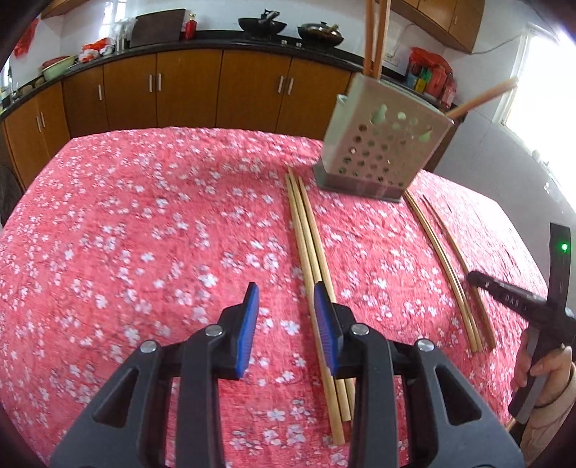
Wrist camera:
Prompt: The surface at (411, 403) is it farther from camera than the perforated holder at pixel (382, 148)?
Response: No

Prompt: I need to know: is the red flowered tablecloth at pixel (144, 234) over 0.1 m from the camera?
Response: Yes

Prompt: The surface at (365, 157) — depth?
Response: Approx. 0.226 m

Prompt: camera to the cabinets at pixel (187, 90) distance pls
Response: Approx. 0.955 m

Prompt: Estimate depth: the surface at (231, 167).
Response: Approx. 0.250 m

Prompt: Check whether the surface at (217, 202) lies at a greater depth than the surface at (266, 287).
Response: Yes

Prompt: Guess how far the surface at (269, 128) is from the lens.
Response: Approx. 1.266 m

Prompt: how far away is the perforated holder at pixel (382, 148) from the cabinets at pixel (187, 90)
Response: Approx. 1.224 m

